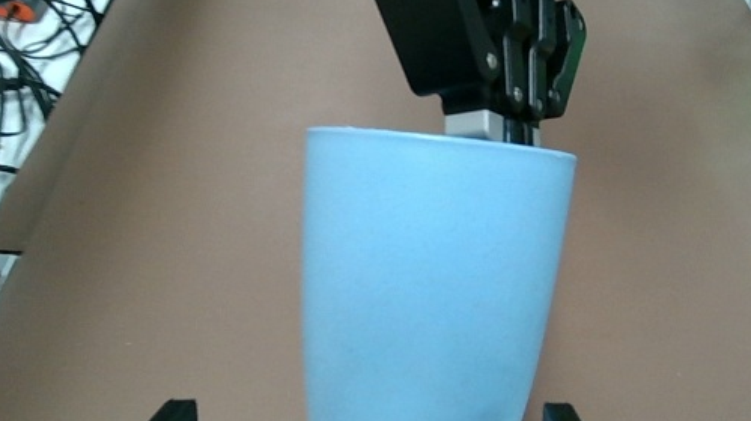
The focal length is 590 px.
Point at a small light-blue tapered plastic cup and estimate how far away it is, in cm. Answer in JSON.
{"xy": [437, 232], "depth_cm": 19.3}
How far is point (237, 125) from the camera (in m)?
0.651
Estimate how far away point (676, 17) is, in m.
0.878
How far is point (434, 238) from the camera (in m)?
0.193
